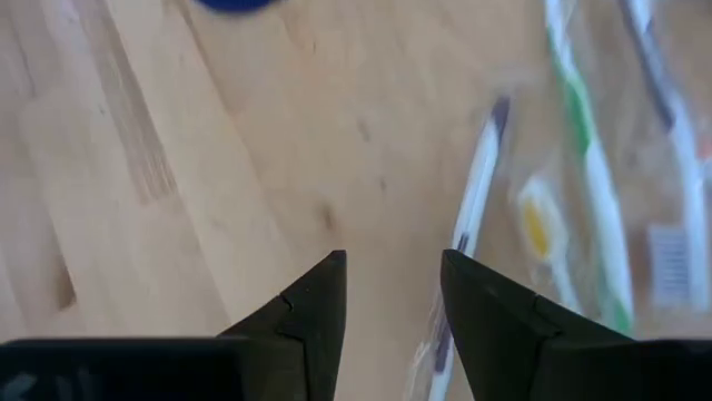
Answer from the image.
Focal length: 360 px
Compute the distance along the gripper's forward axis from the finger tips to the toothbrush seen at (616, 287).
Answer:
0.018 m
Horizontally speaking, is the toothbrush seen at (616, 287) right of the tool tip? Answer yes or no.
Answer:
yes
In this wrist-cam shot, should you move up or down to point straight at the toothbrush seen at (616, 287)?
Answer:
down
